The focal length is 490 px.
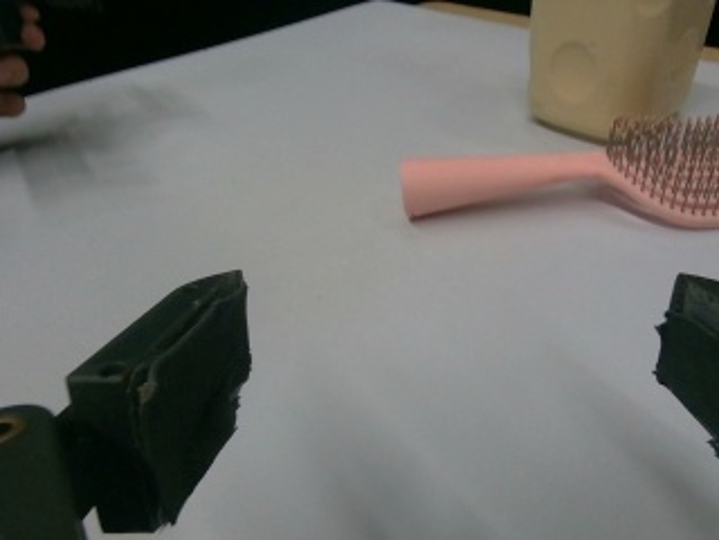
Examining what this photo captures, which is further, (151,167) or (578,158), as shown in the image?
(151,167)

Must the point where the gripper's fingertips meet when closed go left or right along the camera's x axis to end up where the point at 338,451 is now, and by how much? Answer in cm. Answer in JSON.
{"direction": "left", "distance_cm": 2.6}

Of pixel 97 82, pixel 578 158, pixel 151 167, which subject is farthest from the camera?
pixel 97 82

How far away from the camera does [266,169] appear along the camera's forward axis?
1.068 feet

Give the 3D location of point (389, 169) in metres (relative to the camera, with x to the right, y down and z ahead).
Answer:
(0.019, -0.062, 0.302)

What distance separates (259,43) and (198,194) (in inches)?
12.83

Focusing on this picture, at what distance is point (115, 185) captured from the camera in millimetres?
340

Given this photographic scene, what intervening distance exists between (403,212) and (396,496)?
0.15m

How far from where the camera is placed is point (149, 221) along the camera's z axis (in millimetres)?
296

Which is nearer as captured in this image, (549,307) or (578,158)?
(549,307)

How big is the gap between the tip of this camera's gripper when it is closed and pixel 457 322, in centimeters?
8.9

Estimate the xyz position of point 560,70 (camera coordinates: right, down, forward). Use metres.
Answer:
(0.119, -0.117, 0.277)

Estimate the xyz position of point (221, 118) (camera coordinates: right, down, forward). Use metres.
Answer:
(-0.110, -0.122, 0.405)

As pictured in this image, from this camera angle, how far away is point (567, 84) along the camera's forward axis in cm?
27.8

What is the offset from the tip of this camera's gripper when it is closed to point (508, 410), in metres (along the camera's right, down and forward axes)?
(0.032, 0.042, 0.051)

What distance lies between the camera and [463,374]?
17.7 cm

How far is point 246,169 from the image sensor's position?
33.0cm

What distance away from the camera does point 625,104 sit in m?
0.26

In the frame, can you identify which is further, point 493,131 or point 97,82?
point 97,82

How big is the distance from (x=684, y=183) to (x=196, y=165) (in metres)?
0.29

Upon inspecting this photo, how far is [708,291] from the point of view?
7.2cm

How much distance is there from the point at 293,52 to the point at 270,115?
16.1 cm

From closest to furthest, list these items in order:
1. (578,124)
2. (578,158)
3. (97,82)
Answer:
(578,158)
(578,124)
(97,82)

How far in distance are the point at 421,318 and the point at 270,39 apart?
47.9cm

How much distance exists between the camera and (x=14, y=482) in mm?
54

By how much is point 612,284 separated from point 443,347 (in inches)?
3.10

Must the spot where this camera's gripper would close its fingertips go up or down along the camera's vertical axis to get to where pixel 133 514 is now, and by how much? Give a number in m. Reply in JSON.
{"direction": "down", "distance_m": 0.026}
